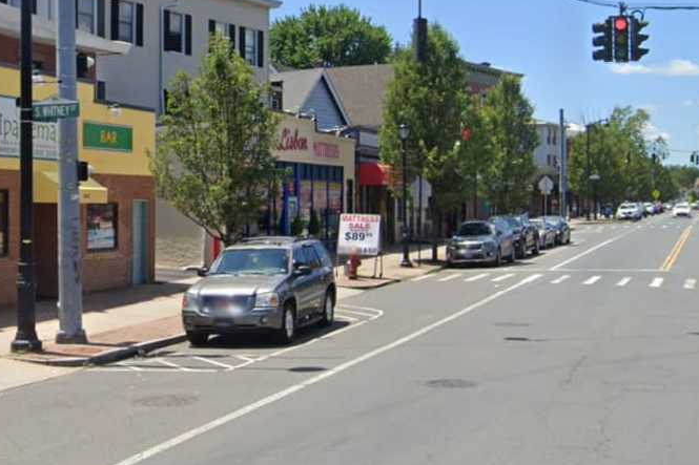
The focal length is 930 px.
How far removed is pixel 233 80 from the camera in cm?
1867

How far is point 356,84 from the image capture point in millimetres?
52773

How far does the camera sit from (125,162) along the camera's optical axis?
74.0ft

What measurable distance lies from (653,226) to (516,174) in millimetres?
28610

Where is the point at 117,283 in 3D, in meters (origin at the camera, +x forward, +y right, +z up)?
(22.42, -5.58, -1.24)

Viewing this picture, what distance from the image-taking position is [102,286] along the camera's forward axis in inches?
862

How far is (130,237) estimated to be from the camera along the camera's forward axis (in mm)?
22877

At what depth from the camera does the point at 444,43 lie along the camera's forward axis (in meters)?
34.1

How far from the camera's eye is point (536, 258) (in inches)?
1473

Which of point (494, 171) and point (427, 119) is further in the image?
point (494, 171)

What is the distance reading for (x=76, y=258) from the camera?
47.1 feet

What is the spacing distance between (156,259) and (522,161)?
86.6ft

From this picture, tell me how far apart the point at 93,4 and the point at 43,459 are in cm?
2835

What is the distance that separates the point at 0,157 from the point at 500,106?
35859mm

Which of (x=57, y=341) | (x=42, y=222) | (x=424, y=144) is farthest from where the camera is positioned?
(x=424, y=144)

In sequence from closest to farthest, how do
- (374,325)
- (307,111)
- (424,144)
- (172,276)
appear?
(374,325) < (172,276) < (424,144) < (307,111)

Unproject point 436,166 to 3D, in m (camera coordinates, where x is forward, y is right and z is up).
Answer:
(33.57, 3.15, 2.39)

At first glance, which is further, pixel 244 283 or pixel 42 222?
pixel 42 222

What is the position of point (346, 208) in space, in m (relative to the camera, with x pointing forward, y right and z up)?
(37.49, -0.13, 0.97)

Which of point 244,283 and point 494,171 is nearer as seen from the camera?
point 244,283

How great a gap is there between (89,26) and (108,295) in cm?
1541

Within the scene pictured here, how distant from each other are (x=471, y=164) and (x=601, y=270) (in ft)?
23.2

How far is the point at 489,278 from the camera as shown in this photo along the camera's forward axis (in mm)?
27673
